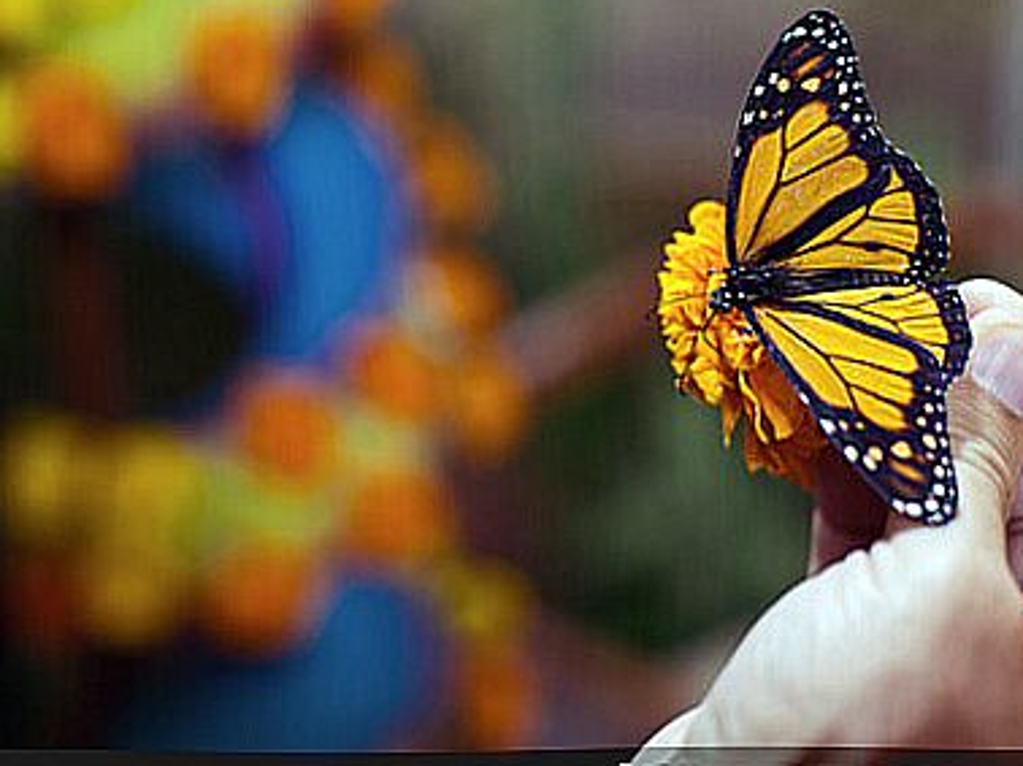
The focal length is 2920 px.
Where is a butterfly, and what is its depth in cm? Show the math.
Position in the image: (845, 266)
Edges: (780, 39), (921, 521)
Span in pixels = sqrt((921 - 780)^2 + (521 - 39)^2) = 502 px
Actual span ≈ 8.8 cm
Distance from the camera = focal length * actual span / span in pixels = 2920 * 8.8 / 502 = 51.2 cm
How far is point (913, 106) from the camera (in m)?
0.56
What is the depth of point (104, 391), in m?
0.56
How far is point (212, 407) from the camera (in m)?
0.56
